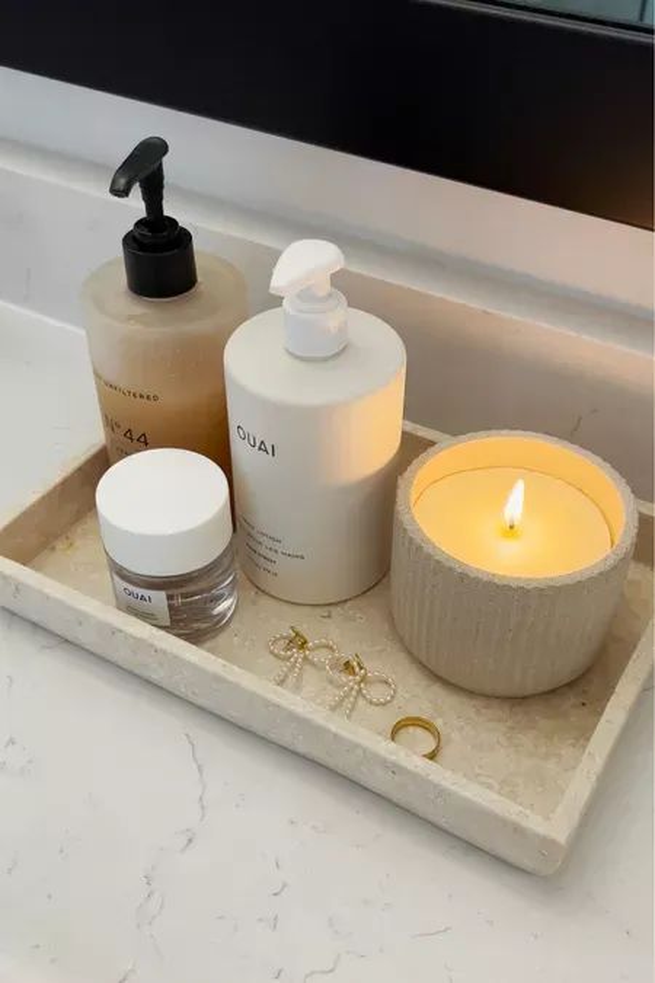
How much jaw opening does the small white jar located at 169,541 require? Width-wise, the small white jar located at 169,541 comes in at 5.9 cm.
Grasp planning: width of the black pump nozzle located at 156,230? The true width of the black pump nozzle located at 156,230 is 3.0 cm.
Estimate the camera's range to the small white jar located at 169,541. By my estimate, the small white jar located at 169,541 is 73.1 cm from the camera.
